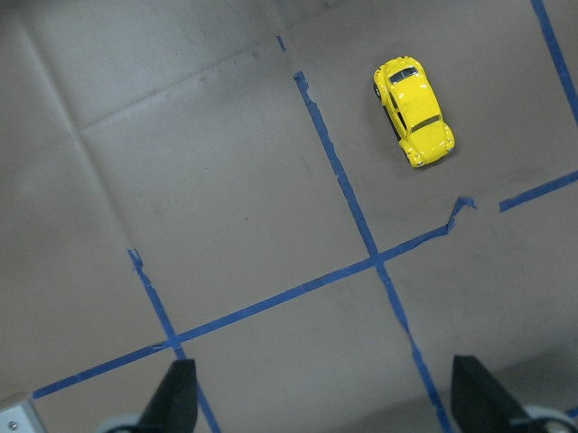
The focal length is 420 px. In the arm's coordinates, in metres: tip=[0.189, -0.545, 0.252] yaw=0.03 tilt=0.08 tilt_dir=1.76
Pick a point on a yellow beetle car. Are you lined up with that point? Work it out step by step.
Yellow beetle car: pixel (402, 87)
Spot straight below the gripper: (307, 272)
Gap right in the picture ≈ 0.084 m
Gap up in the picture ≈ 0.167 m
Picture right, in the arm's axes = (cos(yaw), sin(yaw)) = (cos(0.03), sin(0.03)) = (1.000, 0.030)
Picture up, in the arm's axes = (-sin(yaw), cos(yaw)) = (-0.030, 1.000)
Move = gap right × picture right + gap up × picture up = 0.084 × (1.000, 0.030) + 0.167 × (-0.030, 1.000) = (0.079, 0.170) m
New position = tip + move = (0.189, -0.545) + (0.079, 0.170) = (0.268, -0.375) m
Distance to move = √(0.079² + 0.170²) = 0.187 m
Lined up (within 0.02 m)? 0.187 ≥ 0.02, so no
